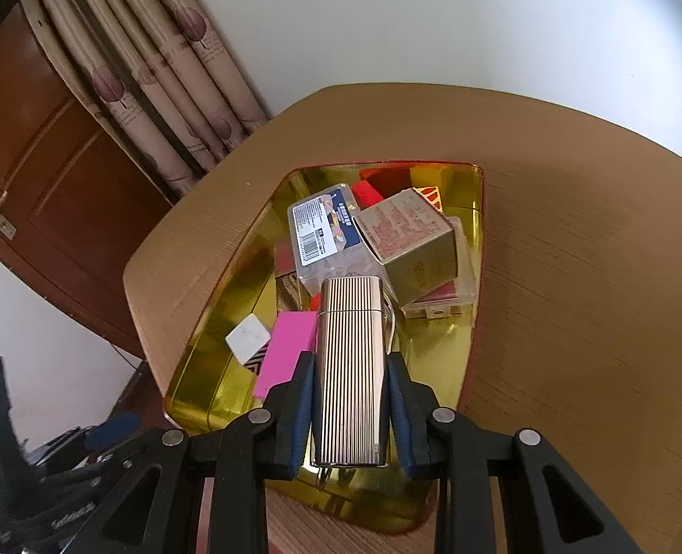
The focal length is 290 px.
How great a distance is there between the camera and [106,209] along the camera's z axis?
0.667 metres

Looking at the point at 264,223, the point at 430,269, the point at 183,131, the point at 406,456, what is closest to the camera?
the point at 406,456

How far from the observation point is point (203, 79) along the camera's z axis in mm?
615

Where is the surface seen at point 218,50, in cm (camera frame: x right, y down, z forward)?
(-34.5, -62.8, 57.1)

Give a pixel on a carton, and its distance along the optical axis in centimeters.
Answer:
[411,239], 14.2 centimeters

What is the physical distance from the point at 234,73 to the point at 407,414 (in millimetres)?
893

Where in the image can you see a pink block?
(283, 358)

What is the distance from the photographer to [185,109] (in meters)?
0.640

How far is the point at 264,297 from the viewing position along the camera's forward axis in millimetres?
238

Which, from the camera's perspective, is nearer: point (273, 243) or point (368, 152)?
point (273, 243)

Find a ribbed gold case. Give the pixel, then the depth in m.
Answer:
(350,372), 0.098 m

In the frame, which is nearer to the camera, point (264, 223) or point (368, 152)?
point (264, 223)

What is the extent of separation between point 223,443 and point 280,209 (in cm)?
21.4

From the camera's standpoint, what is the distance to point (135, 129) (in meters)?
0.569

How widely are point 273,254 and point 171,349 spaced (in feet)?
0.551

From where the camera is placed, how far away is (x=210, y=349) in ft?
0.657

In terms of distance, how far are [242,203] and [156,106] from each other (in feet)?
1.932

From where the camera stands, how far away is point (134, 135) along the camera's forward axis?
57.7 centimetres

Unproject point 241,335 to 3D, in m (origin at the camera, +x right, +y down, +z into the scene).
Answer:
(-0.068, 0.040, 0.188)

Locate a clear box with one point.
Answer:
(326, 235)

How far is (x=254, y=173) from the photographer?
14.46 inches
